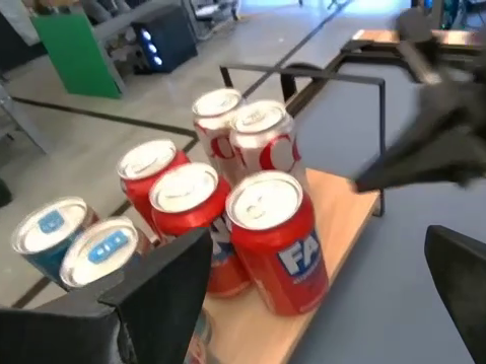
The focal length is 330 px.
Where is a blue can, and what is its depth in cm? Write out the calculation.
Pixel: (53, 227)
Opposite edges: (35, 265), (71, 196)
Apparent span = sqrt((71 - 35)^2 + (265 - 196)^2) = 78 px
Real span: about 5.7 cm
Distance from the camera = focal length * real span / apparent span = 330 * 5.7 / 78 = 24.1 cm
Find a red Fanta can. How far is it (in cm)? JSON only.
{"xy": [156, 156], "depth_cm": 30.8}
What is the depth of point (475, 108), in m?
0.211
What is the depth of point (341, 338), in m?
0.317
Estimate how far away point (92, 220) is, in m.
0.245
